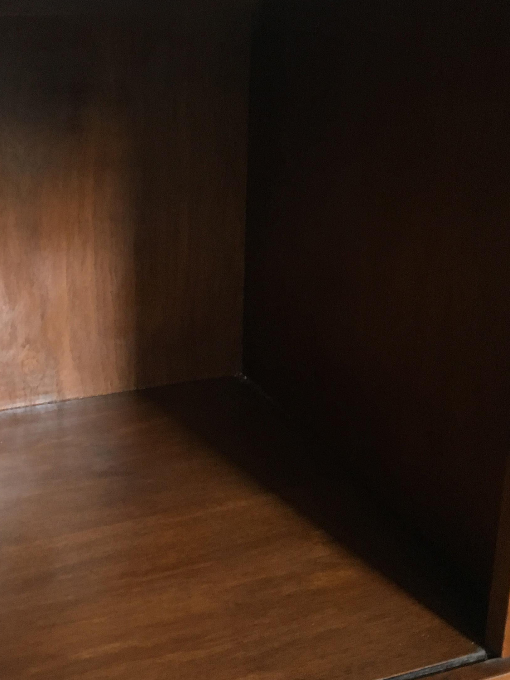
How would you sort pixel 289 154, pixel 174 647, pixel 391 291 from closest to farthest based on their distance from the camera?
pixel 174 647 < pixel 391 291 < pixel 289 154

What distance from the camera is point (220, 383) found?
1030 mm

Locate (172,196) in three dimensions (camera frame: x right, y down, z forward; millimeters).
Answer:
(-78, -136, 956)

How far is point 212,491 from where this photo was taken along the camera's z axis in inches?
32.3

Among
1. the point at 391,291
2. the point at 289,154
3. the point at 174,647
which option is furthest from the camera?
the point at 289,154

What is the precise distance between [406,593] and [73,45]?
526mm

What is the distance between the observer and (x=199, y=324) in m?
1.01

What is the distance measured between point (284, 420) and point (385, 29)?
0.38 meters

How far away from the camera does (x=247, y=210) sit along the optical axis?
0.99 metres

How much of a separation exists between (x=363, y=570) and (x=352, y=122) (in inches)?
13.0

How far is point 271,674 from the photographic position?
0.61 meters

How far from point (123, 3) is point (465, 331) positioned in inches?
16.7

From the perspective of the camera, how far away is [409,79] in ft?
2.30

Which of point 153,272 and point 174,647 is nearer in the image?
point 174,647

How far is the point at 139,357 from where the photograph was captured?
100cm

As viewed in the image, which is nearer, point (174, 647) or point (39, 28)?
point (174, 647)

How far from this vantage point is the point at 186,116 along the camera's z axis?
0.93 meters

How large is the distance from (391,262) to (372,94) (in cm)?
12

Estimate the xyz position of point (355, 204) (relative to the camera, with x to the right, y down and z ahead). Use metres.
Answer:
(0.08, -0.10, 0.79)

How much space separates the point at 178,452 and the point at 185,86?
0.33 metres

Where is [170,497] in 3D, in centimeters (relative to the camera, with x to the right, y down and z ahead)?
(-7, 13, 81)

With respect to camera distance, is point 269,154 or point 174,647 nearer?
point 174,647

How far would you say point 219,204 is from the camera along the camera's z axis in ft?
3.21
